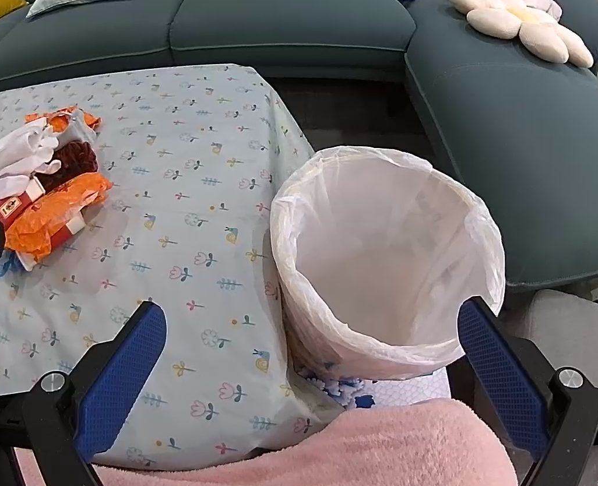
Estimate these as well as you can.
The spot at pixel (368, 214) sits 492 millimeters from the camera.
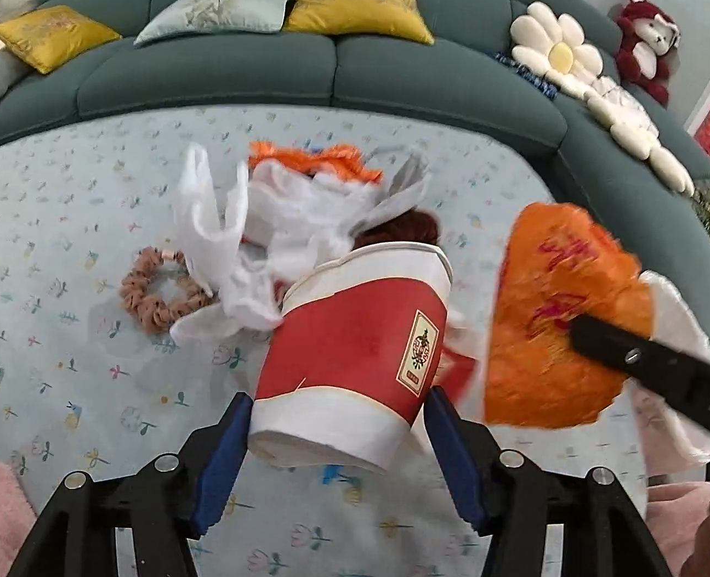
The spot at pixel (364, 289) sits 126 millimeters from the camera.
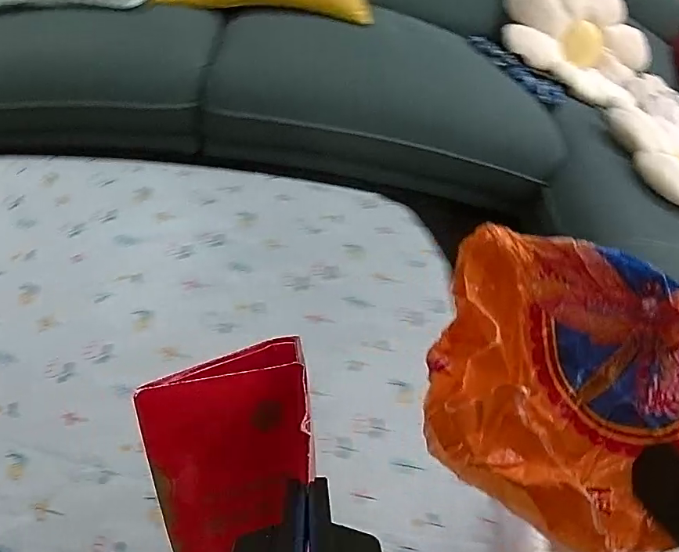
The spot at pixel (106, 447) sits 257 millimeters from the camera.
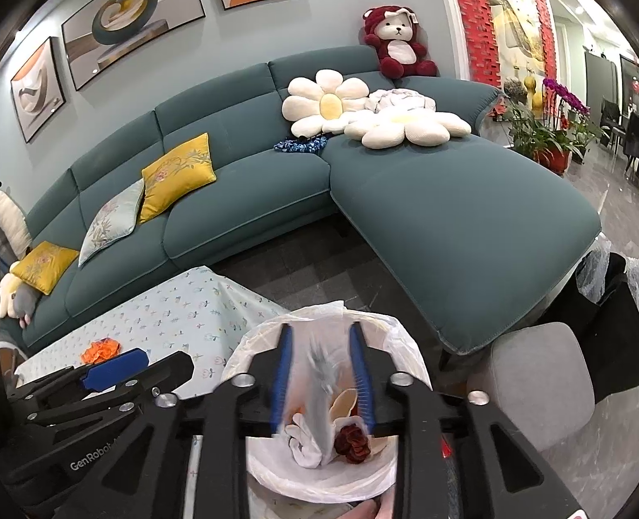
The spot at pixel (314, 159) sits 963 millimeters from the camera.
